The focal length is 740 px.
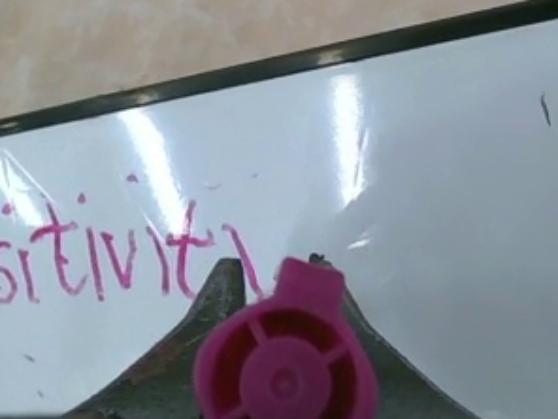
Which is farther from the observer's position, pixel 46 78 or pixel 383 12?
pixel 46 78

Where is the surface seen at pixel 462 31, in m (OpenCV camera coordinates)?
(0.045, -0.044, 0.177)

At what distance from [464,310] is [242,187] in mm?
70

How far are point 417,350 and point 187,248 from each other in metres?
0.073

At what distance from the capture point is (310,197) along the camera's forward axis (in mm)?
203

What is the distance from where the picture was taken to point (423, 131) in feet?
0.613

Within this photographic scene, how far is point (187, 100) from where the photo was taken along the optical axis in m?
0.209

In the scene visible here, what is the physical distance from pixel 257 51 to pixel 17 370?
0.697ft

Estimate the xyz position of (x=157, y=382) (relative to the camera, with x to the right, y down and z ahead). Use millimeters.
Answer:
(-14, 20, 87)

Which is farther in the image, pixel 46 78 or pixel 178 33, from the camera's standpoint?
pixel 46 78

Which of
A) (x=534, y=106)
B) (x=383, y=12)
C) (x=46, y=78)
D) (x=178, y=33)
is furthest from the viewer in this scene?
(x=46, y=78)

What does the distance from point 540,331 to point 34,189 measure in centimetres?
15.8

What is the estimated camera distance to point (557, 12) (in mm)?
169

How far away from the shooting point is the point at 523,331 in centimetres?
19.2

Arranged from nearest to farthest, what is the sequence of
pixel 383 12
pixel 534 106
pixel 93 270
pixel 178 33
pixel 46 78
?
pixel 534 106 < pixel 93 270 < pixel 383 12 < pixel 178 33 < pixel 46 78

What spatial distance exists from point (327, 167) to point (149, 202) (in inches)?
2.28

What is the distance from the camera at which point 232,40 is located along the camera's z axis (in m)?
0.410

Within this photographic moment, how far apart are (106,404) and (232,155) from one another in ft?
0.438

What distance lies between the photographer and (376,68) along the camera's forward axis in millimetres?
187

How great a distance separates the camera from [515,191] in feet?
0.599

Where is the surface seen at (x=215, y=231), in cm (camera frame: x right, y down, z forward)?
(-1.8, 0.6, 21.7)

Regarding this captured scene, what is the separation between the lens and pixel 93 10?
47.0 centimetres
